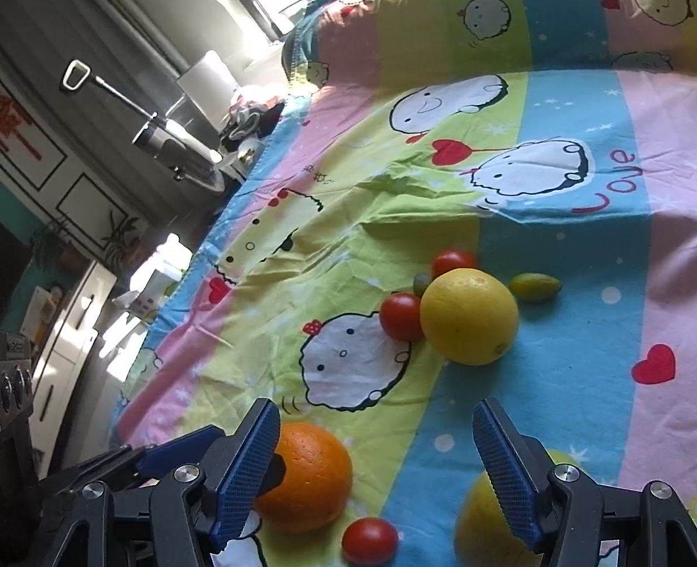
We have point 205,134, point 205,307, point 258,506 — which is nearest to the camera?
point 258,506

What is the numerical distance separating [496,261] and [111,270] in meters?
2.31

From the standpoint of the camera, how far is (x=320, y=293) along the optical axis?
0.26m

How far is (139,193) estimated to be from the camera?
196.4cm

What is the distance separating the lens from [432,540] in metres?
0.14

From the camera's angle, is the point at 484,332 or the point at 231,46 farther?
the point at 231,46

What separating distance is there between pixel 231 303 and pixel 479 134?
31.0 centimetres

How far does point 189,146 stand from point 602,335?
1.45 metres

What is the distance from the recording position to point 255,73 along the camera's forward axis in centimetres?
116.5

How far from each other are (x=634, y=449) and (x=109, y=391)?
6.433ft

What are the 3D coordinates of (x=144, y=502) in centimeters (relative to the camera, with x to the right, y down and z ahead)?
(-5.1, 5.1, 6.2)

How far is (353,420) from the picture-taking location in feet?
0.71

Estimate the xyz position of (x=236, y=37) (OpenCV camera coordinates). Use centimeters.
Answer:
(-45.2, -96.2, 107.7)

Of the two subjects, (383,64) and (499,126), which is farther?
(383,64)

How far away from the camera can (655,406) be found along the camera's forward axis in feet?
0.39

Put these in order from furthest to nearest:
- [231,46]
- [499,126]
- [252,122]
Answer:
[231,46] > [252,122] > [499,126]

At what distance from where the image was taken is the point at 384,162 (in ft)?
1.26

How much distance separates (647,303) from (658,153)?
146 millimetres

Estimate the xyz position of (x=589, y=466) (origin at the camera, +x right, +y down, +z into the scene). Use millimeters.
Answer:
(118, 89, 125)

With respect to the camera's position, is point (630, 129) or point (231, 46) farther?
point (231, 46)

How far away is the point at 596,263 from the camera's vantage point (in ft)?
0.59

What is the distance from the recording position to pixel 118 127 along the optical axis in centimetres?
151.9

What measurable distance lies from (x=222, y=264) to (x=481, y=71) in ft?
1.46
